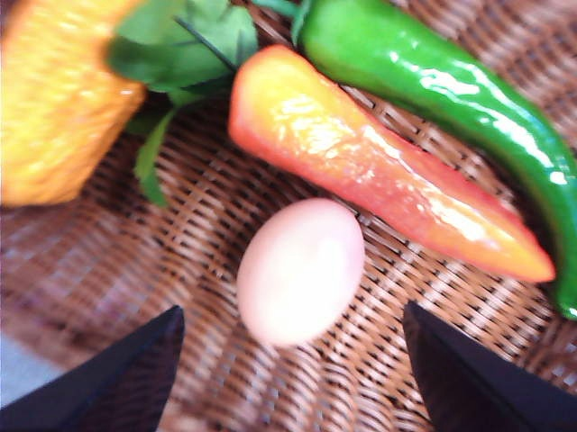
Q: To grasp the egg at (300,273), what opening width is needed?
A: 4.3 centimeters
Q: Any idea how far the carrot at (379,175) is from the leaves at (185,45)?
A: 7.8 centimeters
